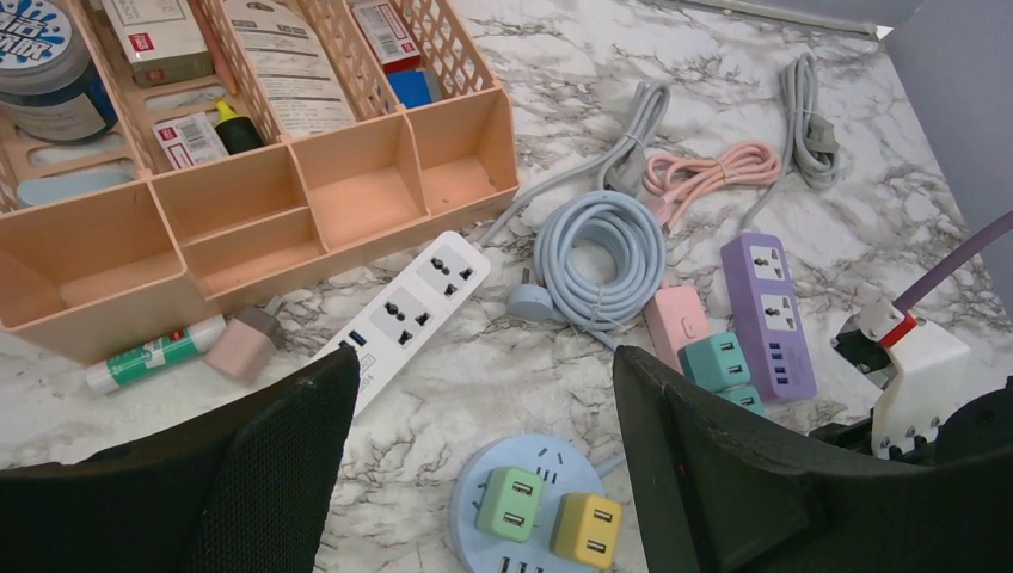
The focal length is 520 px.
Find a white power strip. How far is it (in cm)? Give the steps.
Pixel: (403, 316)
Edge pixels: (379, 295), (425, 341)
Size in the image = √((425 - 379)² + (341 - 295)²) = 65 px
Actual size ≈ 4.7 cm
Distance = focal length × actual size / size in the image = 520 × 4.7 / 65 = 37.6 cm
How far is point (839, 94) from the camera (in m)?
0.667
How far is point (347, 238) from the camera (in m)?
0.381
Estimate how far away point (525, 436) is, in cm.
36.6
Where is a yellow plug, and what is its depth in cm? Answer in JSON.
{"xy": [585, 534], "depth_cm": 31.0}
